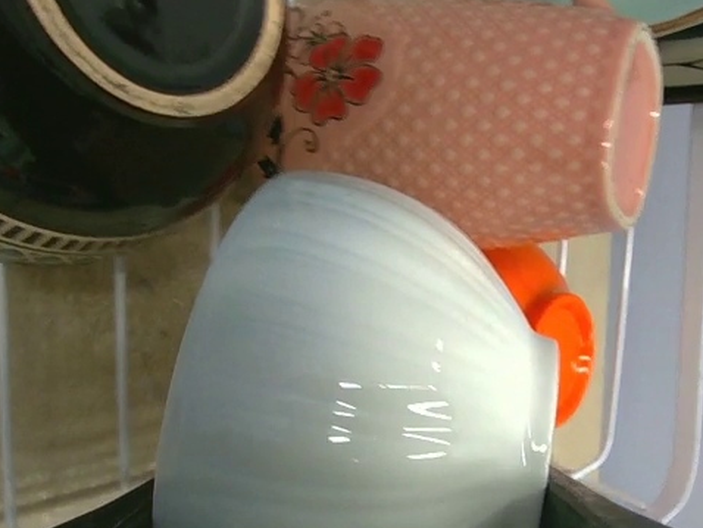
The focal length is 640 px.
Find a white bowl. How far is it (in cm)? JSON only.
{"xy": [355, 441], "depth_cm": 9.6}
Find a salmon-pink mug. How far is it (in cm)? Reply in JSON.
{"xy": [477, 100], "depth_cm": 15.6}
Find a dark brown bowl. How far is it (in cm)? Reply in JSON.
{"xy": [25, 93], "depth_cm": 10.5}
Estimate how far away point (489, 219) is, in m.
0.165
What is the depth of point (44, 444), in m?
0.189
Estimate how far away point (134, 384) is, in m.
0.209
